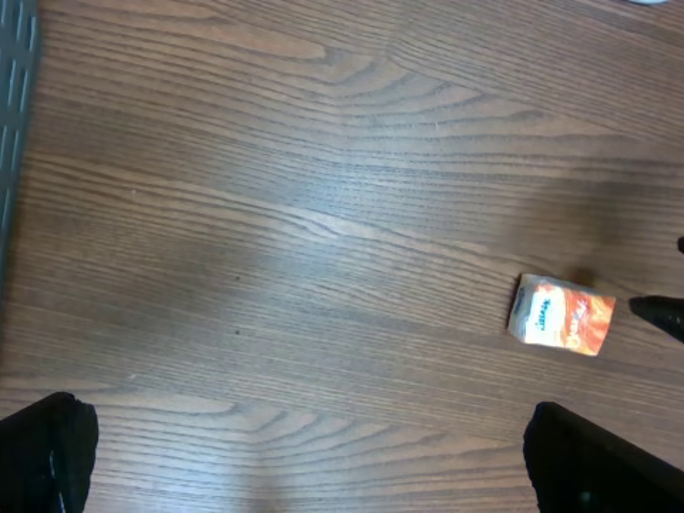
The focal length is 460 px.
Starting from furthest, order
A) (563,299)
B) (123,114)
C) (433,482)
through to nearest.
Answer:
1. (433,482)
2. (563,299)
3. (123,114)

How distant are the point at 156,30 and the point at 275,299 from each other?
21.4 cm

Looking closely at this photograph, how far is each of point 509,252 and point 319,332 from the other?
0.567ft

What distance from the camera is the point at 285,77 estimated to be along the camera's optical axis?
342 millimetres

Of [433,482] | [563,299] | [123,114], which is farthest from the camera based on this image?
[433,482]

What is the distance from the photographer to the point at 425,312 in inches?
15.33

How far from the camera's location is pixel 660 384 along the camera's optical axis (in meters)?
0.451

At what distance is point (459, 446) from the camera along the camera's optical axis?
413 millimetres

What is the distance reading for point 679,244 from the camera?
1.184 feet

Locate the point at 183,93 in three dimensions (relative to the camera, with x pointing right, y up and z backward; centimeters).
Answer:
(-11.5, 11.8, -32.7)

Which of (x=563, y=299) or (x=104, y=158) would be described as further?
(x=563, y=299)

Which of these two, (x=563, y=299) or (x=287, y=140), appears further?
(x=563, y=299)

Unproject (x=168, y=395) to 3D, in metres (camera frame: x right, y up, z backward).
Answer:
(-0.135, -0.109, -0.351)

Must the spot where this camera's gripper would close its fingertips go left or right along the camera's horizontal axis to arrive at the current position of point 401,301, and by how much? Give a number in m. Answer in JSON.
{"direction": "right", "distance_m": 0.056}

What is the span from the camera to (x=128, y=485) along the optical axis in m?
0.352

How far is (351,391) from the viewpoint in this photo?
38.4cm

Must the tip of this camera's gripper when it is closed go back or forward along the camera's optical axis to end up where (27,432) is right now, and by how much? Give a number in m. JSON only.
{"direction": "back", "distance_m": 0.021}

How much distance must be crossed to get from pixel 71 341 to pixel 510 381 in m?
0.362

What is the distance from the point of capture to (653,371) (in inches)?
17.64

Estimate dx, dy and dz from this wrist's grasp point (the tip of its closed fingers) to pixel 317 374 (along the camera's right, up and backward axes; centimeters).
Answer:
(-1.2, -6.1, -28.1)

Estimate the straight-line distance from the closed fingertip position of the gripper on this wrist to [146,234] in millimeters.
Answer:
279

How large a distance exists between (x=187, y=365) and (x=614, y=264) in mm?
375

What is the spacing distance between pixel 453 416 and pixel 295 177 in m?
0.245

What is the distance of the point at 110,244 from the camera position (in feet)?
1.076

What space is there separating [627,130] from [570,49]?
86mm

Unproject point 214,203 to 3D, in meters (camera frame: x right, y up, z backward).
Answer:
(-0.096, 0.040, -0.341)

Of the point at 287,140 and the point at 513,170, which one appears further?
the point at 513,170
